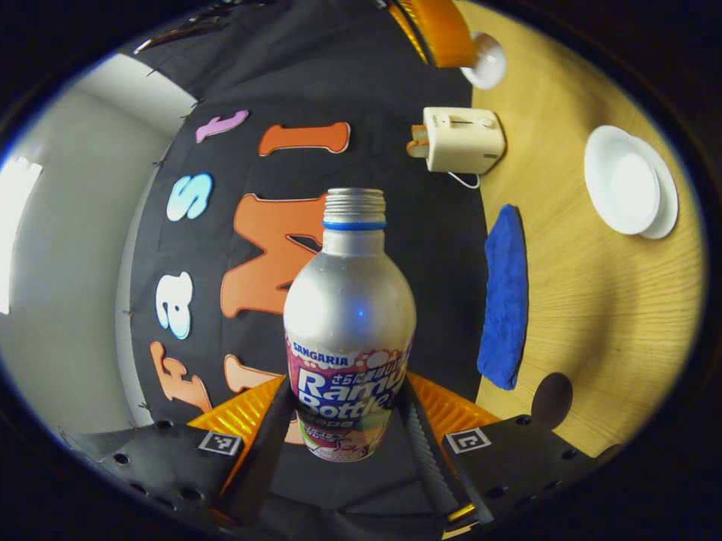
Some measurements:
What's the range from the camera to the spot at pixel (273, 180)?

0.549 meters from the camera.

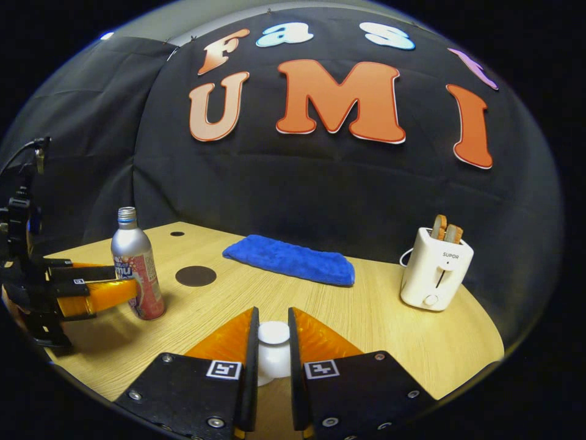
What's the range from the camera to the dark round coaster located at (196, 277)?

0.369 meters from the camera.

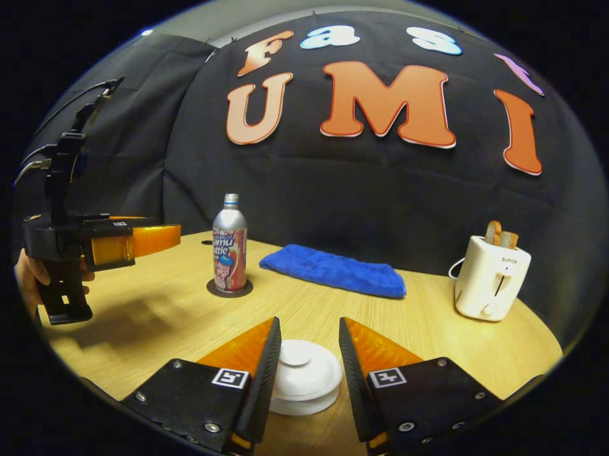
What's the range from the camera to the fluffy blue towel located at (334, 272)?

0.452 meters from the camera.

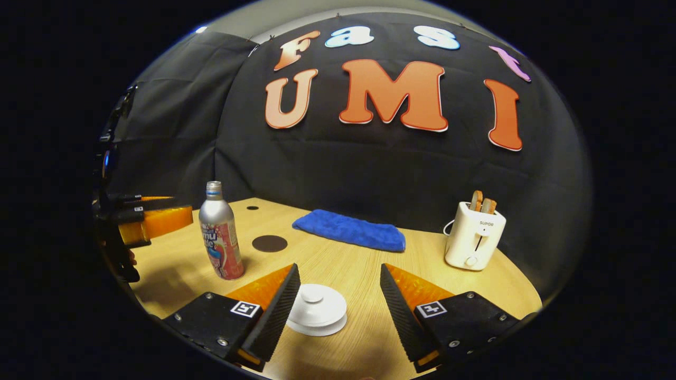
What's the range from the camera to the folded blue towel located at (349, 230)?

0.496 meters from the camera.

